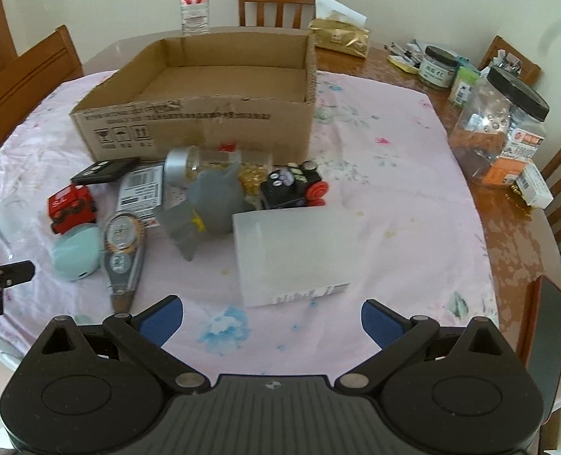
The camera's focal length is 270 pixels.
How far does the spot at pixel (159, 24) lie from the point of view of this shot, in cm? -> The depth is 105.4 centimeters.
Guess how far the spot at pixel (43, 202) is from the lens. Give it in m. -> Its depth is about 0.240 meters.
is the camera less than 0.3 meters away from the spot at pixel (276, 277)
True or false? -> true
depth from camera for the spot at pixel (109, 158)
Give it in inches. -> 10.5 inches, roughly.
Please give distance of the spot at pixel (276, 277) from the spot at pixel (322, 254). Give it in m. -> Roughly 0.034 meters.
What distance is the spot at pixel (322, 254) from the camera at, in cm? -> The spot at pixel (322, 254) sits about 18.4 centimeters away.
